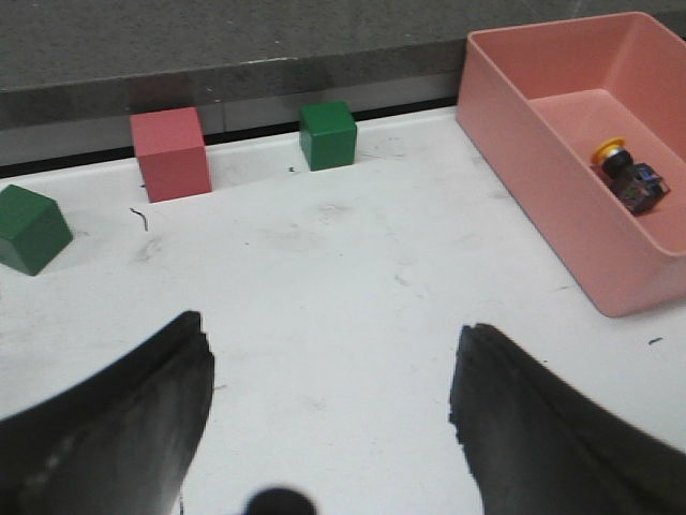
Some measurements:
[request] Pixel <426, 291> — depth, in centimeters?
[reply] Around 46.1 centimeters
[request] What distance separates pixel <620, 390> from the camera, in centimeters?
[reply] Around 41.1 centimeters
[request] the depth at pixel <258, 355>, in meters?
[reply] Around 0.410 meters
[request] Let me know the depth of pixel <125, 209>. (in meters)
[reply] Around 0.499 meters
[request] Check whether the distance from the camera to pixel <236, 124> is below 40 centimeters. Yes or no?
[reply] No
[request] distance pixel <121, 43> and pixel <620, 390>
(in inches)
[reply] Around 21.1 inches
